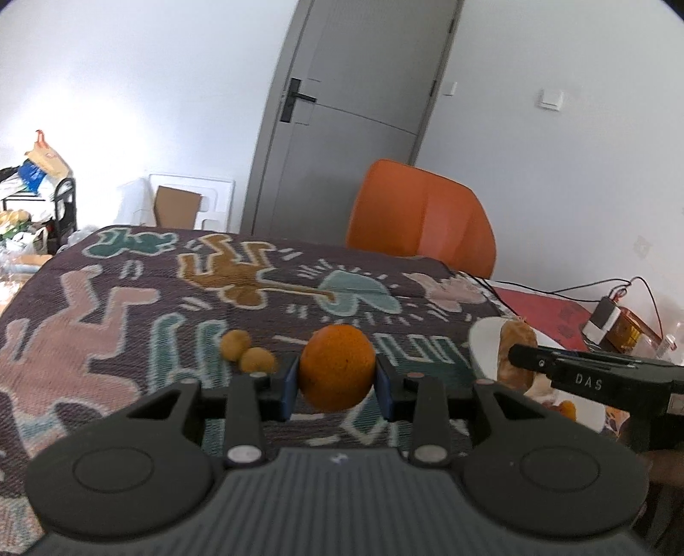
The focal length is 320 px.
What's the large orange @ column 338, row 358's width?
a) 12.5 cm
b) 1.5 cm
c) 6.2 cm
d) 3.1 cm
Answer: d) 3.1 cm
Find the distance between the large orange @ column 338, row 358 and the white plate @ column 483, row 338.
a) 27.9 cm
b) 53.4 cm
c) 102.1 cm
d) 195.2 cm
Answer: a) 27.9 cm
